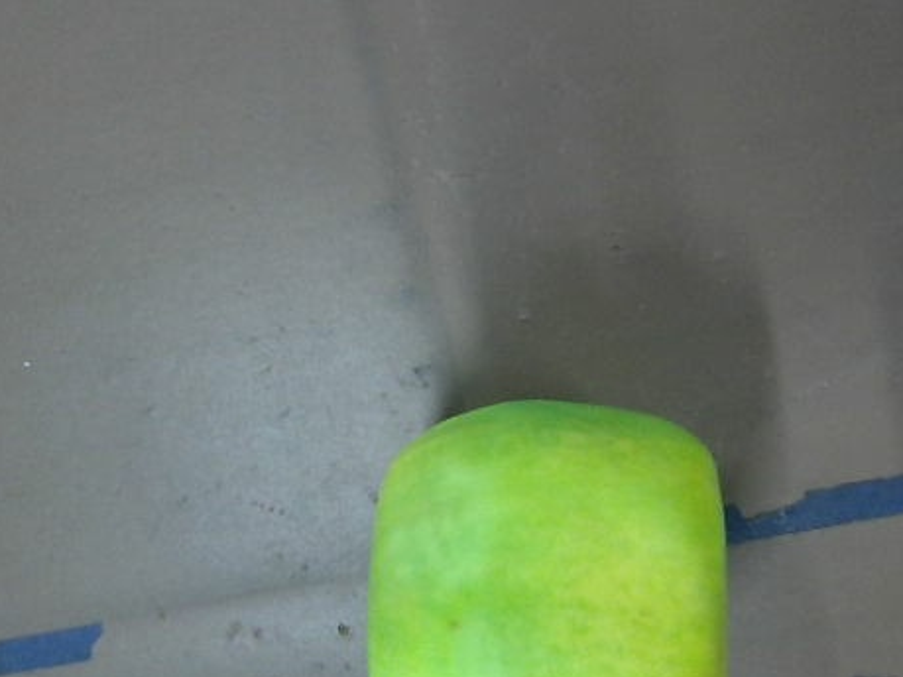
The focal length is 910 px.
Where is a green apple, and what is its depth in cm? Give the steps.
Pixel: (547, 595)
Edge pixels: (370, 603), (724, 603)
Apparent size = 724 - 370 = 354 px
Real size ~ 6.8 cm
Distance from the camera = focal length * real size / apparent size = 910 * 6.8 / 354 = 17.5 cm
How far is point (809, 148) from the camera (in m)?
0.197
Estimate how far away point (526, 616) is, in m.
0.160
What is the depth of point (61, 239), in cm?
21.2
